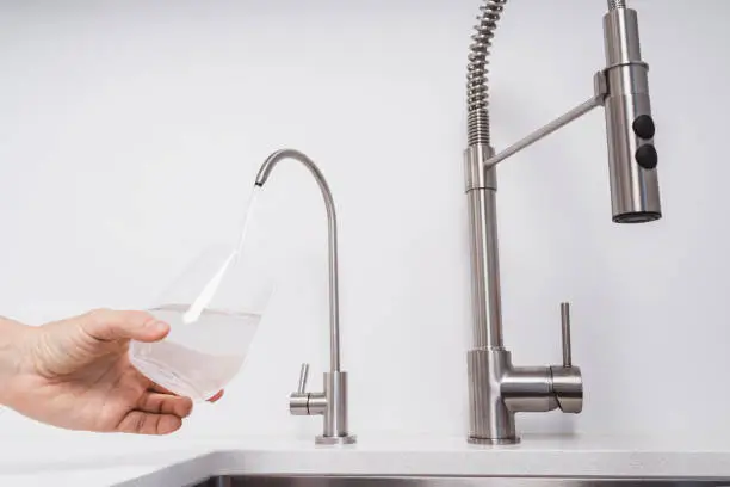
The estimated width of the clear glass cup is 7.9cm.
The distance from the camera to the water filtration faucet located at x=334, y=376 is 101.0cm.
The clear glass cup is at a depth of 78.3cm.
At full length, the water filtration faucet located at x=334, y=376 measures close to 28.2cm.
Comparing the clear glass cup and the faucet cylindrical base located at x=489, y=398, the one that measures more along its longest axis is the clear glass cup.
